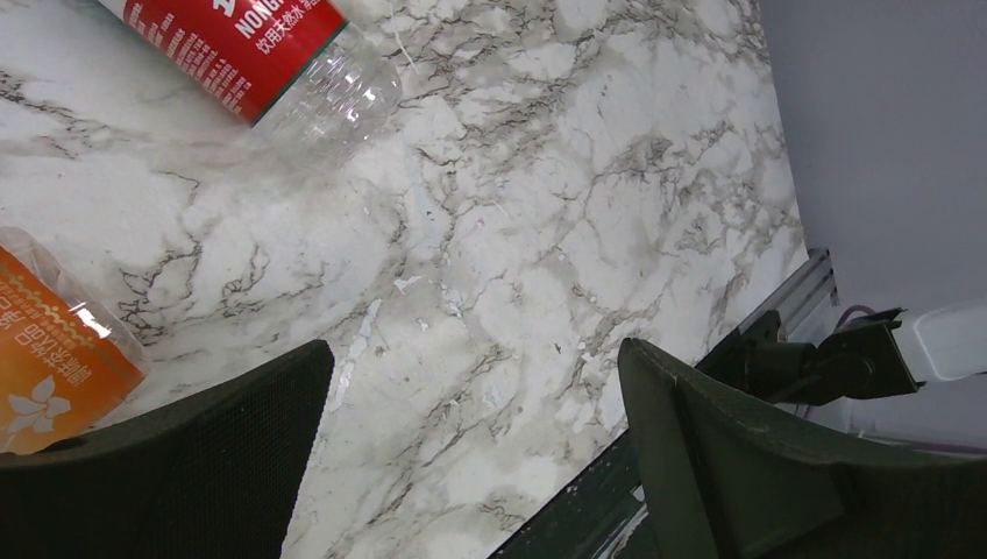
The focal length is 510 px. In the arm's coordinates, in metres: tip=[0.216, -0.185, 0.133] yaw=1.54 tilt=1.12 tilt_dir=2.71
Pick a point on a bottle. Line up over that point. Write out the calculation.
Bottle: at (276, 55)
Spot straight below the gripper: (314, 344)
Offset right in the image: about -0.040 m
Offset up in the image: about 0.108 m
Image right, in the arm's axes = (cos(yaw), sin(yaw)) = (cos(1.54), sin(1.54)) = (0.031, 1.000)
Image up, in the arm's axes = (-sin(yaw), cos(yaw)) = (-1.000, 0.031)
Move = offset right * image right + offset up * image up = -0.040 * (0.031, 1.000) + 0.108 * (-1.000, 0.031) = (-0.109, -0.037) m
Goal = tip + move = (0.216, -0.185) + (-0.109, -0.037) = (0.107, -0.222) m
Length of the move = sqrt((-0.109)^2 + (-0.037)^2) = 0.115 m
Lined up before moving (within 0.02 m)? 0.115 >= 0.02, so no
